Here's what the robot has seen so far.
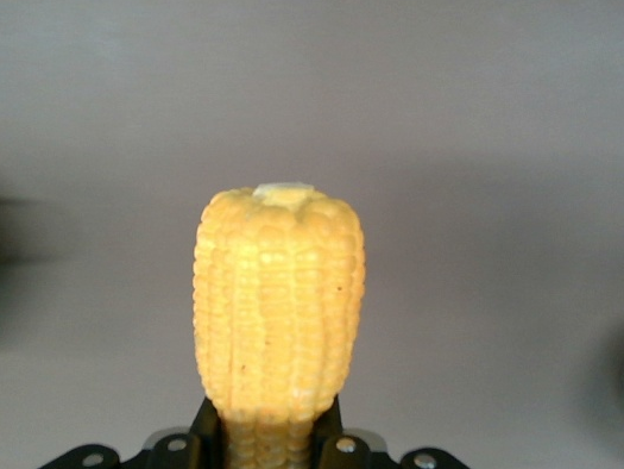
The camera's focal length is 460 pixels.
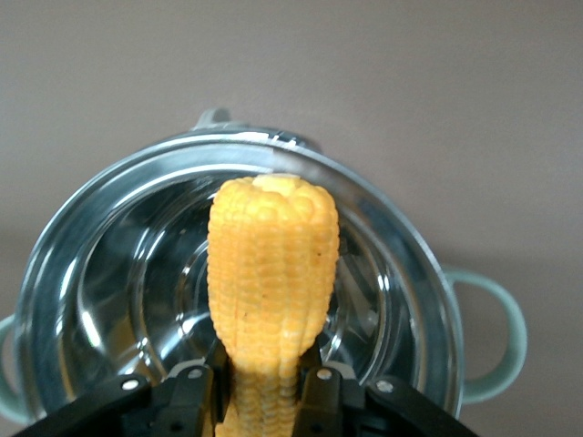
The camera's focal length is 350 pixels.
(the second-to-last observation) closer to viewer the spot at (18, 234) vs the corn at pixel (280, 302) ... The corn at pixel (280, 302)
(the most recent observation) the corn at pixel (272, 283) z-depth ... 12.0 cm
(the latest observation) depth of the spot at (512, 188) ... 28.9 cm
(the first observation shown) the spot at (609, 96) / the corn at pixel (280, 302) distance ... 46.2 cm
